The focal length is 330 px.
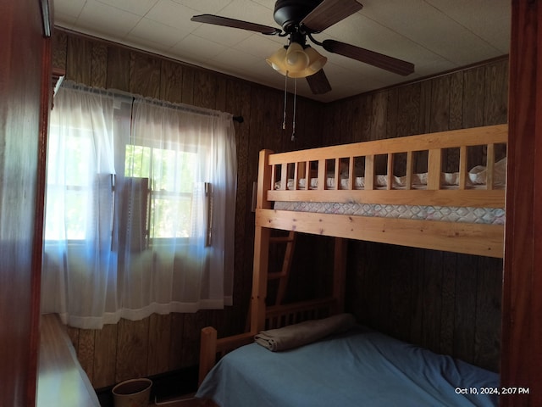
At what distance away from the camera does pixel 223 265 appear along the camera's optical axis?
2.75 meters

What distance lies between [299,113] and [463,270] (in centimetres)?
211

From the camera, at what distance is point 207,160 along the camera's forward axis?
2713 millimetres

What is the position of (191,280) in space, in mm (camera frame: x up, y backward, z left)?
(-618, -2637, 639)

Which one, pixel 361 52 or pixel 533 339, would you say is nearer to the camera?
pixel 533 339

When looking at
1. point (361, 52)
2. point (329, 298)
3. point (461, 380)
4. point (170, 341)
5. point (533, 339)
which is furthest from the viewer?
point (329, 298)

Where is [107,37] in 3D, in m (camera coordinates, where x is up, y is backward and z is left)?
(1.16, -2.28, 1.14)

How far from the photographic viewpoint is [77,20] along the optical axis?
6.81 feet

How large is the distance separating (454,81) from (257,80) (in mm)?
1640

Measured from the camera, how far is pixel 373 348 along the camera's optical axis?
7.81ft

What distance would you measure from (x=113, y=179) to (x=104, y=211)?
23 cm

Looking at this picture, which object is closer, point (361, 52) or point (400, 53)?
point (361, 52)

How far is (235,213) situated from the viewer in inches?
114

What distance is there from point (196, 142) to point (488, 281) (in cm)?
242

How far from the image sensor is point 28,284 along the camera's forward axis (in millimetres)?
508

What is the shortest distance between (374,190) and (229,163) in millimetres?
1403

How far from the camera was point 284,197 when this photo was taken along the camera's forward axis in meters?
2.34

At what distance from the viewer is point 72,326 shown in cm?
219

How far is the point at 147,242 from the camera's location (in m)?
2.44

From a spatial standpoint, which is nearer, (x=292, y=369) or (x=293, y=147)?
(x=292, y=369)

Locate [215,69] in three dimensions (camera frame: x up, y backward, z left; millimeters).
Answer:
(1139, -2791, 474)

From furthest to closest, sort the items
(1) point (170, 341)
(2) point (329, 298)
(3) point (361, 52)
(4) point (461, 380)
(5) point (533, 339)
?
(2) point (329, 298)
(1) point (170, 341)
(4) point (461, 380)
(3) point (361, 52)
(5) point (533, 339)

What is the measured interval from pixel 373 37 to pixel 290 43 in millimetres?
844
